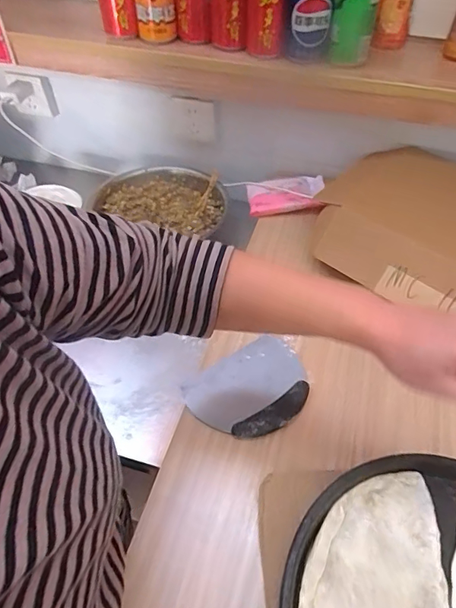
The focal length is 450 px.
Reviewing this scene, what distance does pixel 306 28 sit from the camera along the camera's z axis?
66.1cm

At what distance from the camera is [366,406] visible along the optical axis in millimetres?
549

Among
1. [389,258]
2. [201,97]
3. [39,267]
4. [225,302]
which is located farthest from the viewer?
[201,97]

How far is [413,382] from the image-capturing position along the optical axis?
1.140 ft

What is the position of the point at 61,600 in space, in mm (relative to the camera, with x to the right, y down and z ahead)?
(-100, 178, 274)

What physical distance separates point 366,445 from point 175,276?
1.004ft

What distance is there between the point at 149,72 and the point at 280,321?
1.926 feet

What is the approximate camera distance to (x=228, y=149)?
89.0 centimetres

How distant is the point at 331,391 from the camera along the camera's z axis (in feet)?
1.862

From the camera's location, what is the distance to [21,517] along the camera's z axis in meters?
0.258

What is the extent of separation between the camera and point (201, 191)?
3.006 feet

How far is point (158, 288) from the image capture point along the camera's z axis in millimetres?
402

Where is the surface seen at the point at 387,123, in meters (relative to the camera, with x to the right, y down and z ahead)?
(0.265, -0.300, 0.732)

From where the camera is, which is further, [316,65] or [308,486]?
[316,65]

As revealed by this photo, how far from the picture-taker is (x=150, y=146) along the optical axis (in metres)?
0.963

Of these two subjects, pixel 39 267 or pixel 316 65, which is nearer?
pixel 39 267

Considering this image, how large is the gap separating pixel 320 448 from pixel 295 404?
0.057m

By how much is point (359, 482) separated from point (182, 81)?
67.8 centimetres

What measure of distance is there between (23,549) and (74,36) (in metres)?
0.808

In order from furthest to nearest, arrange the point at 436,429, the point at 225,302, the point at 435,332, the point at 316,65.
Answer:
the point at 316,65 → the point at 436,429 → the point at 225,302 → the point at 435,332

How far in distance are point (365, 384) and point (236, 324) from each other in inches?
9.67

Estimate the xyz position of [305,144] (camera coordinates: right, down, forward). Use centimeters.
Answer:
(14.5, -29.7, 82.2)
